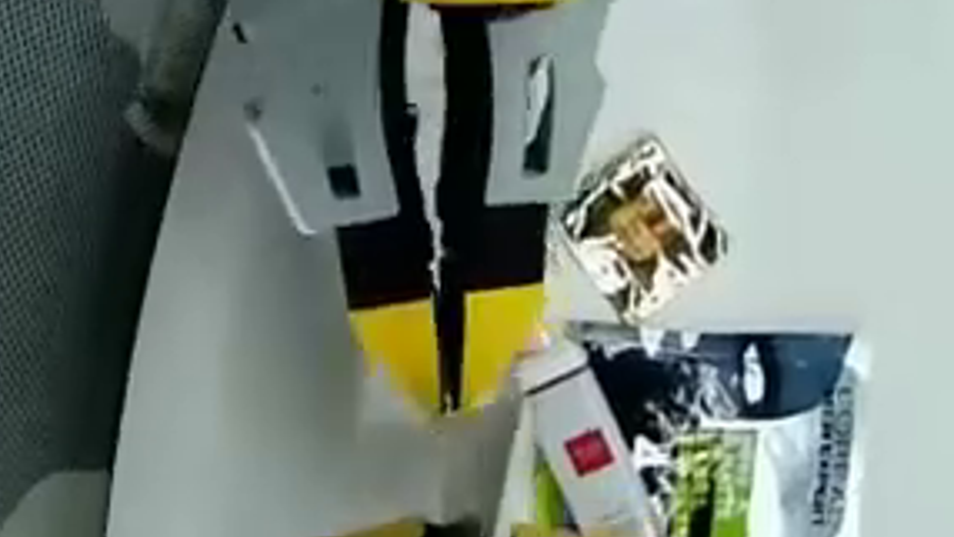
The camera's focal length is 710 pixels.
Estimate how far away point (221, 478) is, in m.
0.254
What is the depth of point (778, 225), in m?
0.302
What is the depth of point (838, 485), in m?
0.273
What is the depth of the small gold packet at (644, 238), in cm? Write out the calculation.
True size ≈ 6.3 cm
Edge pixels: (595, 171), (682, 289)
Size in the image = √((682 − 595)² + (289 − 171)²) = 147 px
Distance from the camera = focal length × true size ÷ size in the image = 710 × 6.3 ÷ 147 = 30.4 cm
